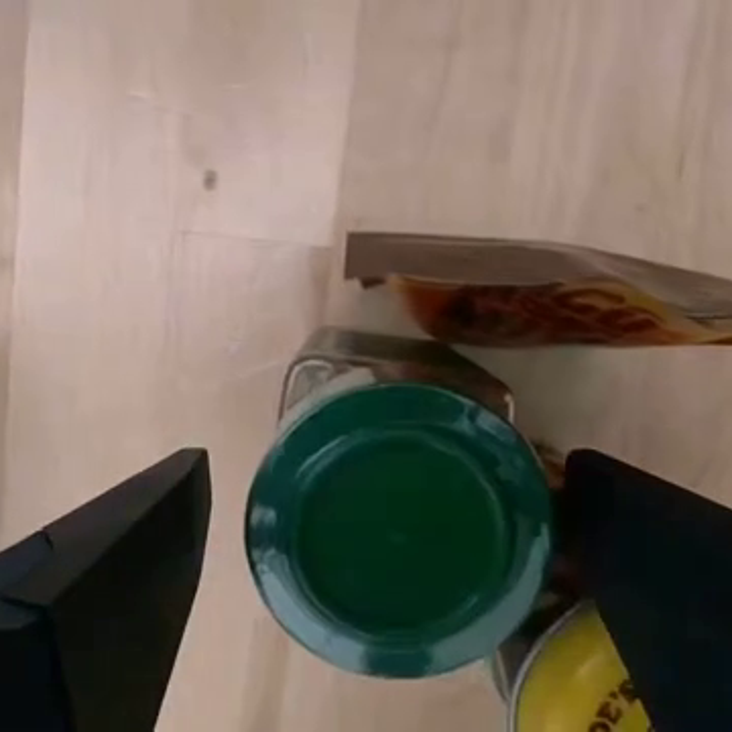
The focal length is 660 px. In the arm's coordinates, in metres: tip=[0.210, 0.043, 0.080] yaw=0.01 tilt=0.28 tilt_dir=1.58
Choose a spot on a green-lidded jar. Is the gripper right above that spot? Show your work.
Green-lidded jar: at (399, 511)
Spot straight below the gripper: (387, 487)
Offset right in the image ≈ 0.000 m
Offset up in the image ≈ 0.002 m
Image right, in the arm's axes = (cos(yaw), sin(yaw)) = (cos(0.01), sin(0.01)) = (1.000, 0.010)
Image up, in the arm's axes = (-sin(yaw), cos(yaw)) = (-0.010, 1.000)
Move = offset right · image right + offset up · image up = 0.000 · (1.000, 0.010) + 0.002 · (-0.010, 1.000) = (0.000, 0.002) m
Target = tip + move = (0.210, 0.043) + (0.000, 0.002) = (0.210, 0.045) m
Length of the move = √(0.000² + 0.002²) = 0.002 m
Lined up (within 0.02 m)? 0.002 < 0.02, so yes
